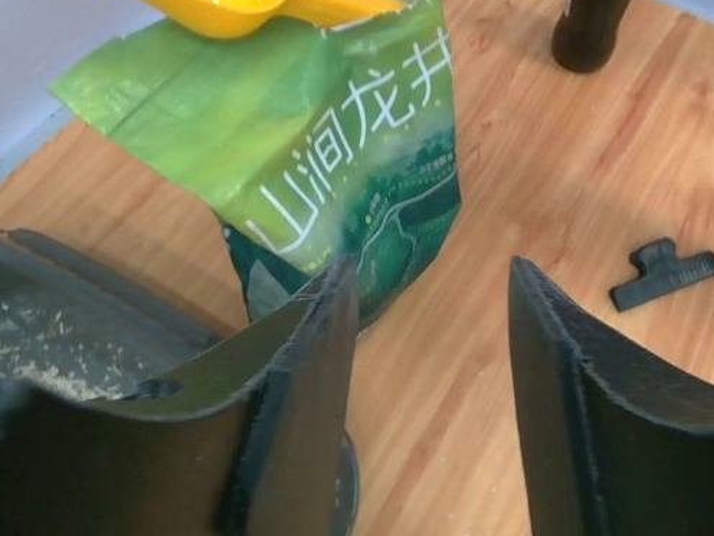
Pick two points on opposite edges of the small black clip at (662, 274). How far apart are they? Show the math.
Actual size: about 4.5 cm
Endpoints: (649, 242), (670, 293)
Size in the image = sqrt((670 - 649)^2 + (293 - 242)^2) = 55 px
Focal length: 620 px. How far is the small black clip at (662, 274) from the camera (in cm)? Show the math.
Distance = focal length * actual size / size in the image = 620 * 4.5 / 55 = 50.7 cm
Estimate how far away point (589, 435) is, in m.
0.072
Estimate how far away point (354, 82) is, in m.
0.372
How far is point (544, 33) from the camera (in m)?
0.670
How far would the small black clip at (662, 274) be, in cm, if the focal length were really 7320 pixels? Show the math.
Distance = focal length * actual size / size in the image = 7320 * 4.5 / 55 = 598.9 cm
